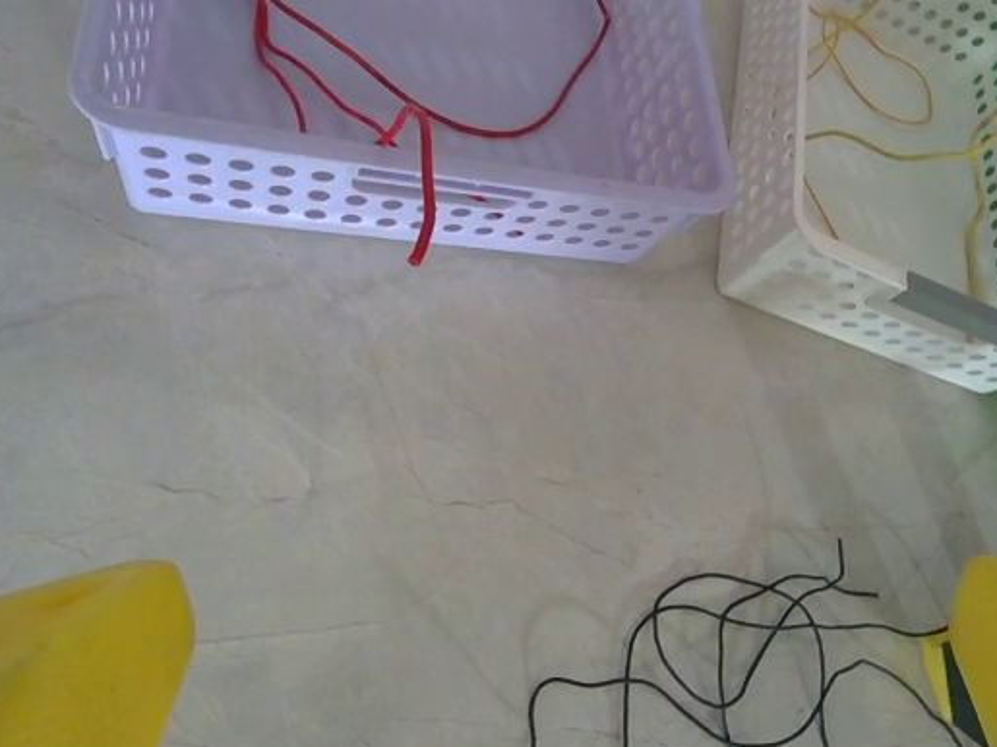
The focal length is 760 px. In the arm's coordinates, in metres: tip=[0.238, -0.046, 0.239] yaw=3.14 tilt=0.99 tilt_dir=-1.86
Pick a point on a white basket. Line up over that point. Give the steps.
White basket: pixel (877, 285)
Where the gripper would land: (329, 668)
Offset right in the image ≈ 0.221 m
Offset up in the image ≈ 0.162 m
Image right, in the arm's axes = (cos(yaw), sin(yaw)) = (cos(3.14), sin(3.14)) = (-1.000, 0.002)
Image up, in the arm's axes = (-sin(yaw), cos(yaw)) = (-0.002, -1.000)
Move = offset right × image right + offset up × image up = 0.221 × (-1.000, 0.002) + 0.162 × (-0.002, -1.000) = (-0.221, -0.162) m
Target = tip + move = (0.238, -0.046) + (-0.221, -0.162) = (0.017, -0.208) m
Distance to move = √((-0.221)² + (-0.162)²) = 0.274 m
Lined up to begin with (within 0.02 m)? 0.274 ≥ 0.02, so no
